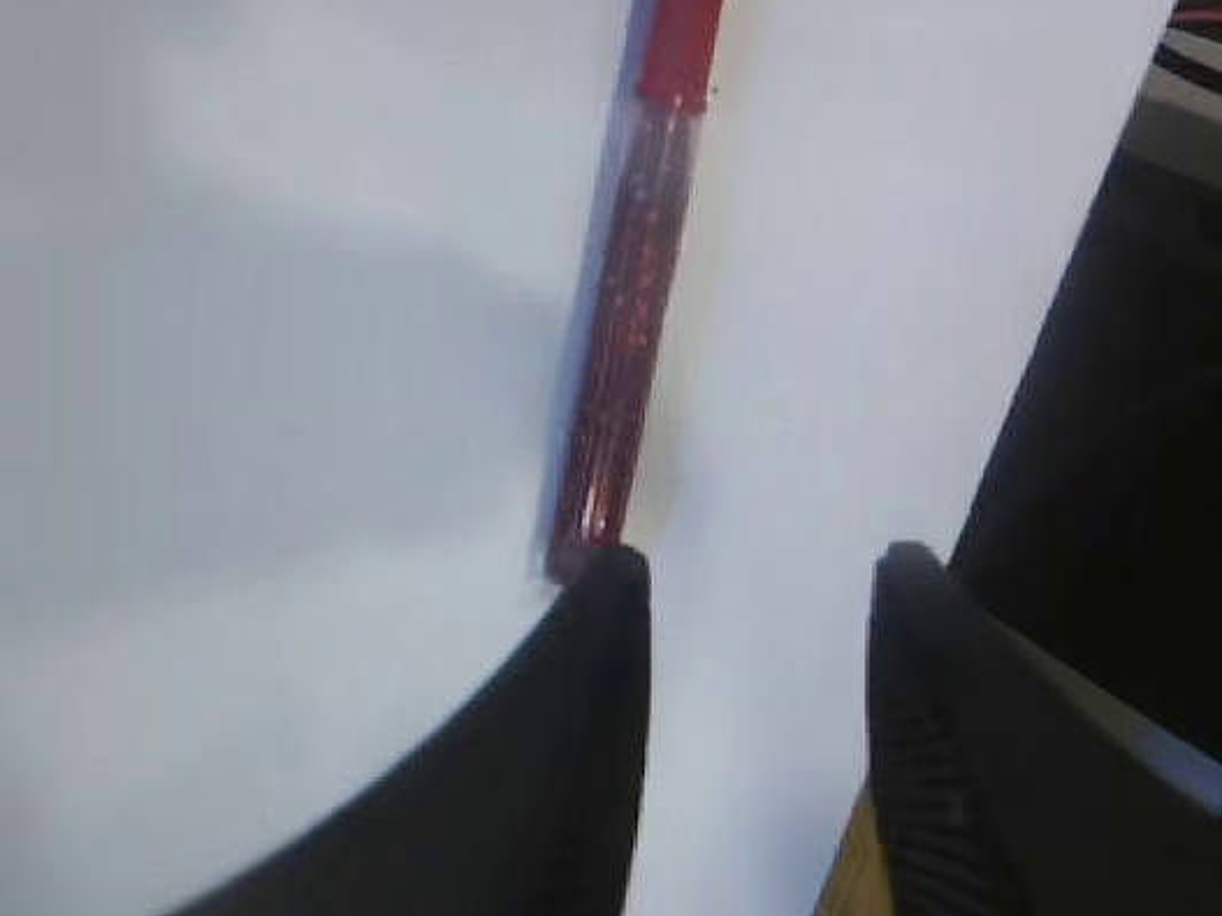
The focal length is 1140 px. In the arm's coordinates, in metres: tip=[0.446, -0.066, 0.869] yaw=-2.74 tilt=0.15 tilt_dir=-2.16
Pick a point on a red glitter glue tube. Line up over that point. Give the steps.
Red glitter glue tube: pixel (636, 249)
Where the gripper would land: (686, 330)
Error right in the picture ≈ -0.010 m
Error up in the picture ≈ 0.018 m
Picture right, in the arm's axes = (cos(yaw), sin(yaw)) = (cos(-2.74), sin(-2.74)) = (-0.920, -0.391)
Picture up, in the arm's axes = (-sin(yaw), cos(yaw)) = (0.391, -0.920)
Move = error right × picture right + error up × picture up = -0.010 × (-0.920, -0.391) + 0.018 × (0.391, -0.920) = (0.016, -0.013) m
Goal = tip + move = (0.446, -0.066) + (0.016, -0.013) = (0.462, -0.079) m
Length of the move = √(0.016² + (-0.013)²) = 0.021 m
Lined up before the move (within 0.02 m)? 0.021 ≥ 0.02, so no
